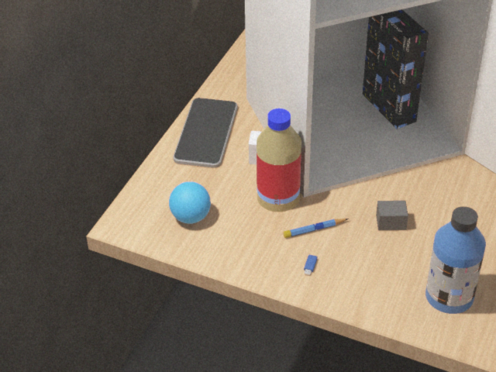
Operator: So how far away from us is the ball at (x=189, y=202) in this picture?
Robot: 1.34 m
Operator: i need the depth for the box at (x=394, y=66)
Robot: 1.44 m
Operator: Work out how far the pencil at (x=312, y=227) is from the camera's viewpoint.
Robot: 1.36 m
